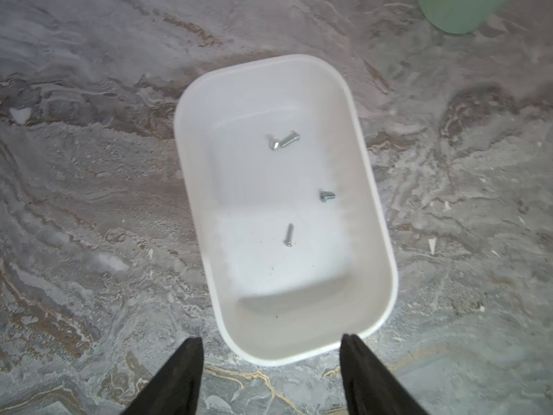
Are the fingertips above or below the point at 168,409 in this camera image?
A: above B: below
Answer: A
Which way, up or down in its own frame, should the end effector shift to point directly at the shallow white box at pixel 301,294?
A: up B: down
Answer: B
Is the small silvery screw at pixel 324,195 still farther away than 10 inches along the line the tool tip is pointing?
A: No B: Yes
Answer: A
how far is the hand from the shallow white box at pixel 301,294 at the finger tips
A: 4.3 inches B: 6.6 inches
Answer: B
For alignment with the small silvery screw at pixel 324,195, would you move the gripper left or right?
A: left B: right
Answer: B
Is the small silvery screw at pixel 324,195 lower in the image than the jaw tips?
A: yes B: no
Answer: B
